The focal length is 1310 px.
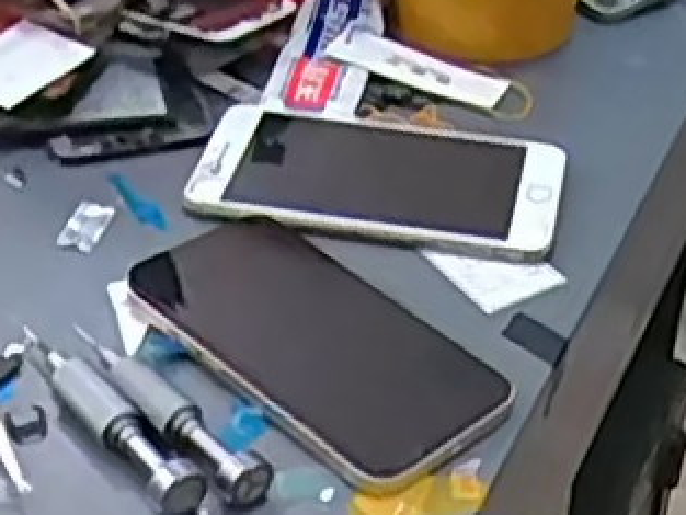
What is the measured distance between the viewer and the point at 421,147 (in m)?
0.59

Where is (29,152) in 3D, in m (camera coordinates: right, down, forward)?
(-0.137, -0.046, 0.592)

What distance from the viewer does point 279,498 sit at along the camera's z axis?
427 mm

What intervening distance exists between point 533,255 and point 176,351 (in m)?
0.15

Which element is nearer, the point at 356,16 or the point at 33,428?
the point at 33,428

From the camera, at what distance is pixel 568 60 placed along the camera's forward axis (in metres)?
0.67

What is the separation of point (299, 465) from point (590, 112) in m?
0.26

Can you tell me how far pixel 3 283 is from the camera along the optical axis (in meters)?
0.52

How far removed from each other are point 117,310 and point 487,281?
0.14 m

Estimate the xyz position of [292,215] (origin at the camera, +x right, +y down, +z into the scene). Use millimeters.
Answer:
(-20, -17, 537)

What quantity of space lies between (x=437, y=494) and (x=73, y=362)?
0.448 ft

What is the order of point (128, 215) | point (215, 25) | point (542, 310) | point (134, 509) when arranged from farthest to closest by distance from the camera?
1. point (215, 25)
2. point (128, 215)
3. point (542, 310)
4. point (134, 509)

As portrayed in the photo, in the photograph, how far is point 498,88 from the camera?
0.64 m

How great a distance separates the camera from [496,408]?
0.45 m

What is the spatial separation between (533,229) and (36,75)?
0.23m

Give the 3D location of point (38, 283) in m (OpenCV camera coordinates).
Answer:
(-0.117, 0.010, 0.517)

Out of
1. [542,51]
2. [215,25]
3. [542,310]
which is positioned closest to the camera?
[542,310]

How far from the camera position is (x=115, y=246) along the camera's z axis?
1.760 ft

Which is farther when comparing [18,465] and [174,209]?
[174,209]

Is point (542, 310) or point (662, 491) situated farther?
point (662, 491)

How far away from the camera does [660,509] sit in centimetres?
106.7

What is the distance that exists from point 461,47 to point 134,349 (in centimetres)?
28.3

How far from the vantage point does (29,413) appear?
457 mm
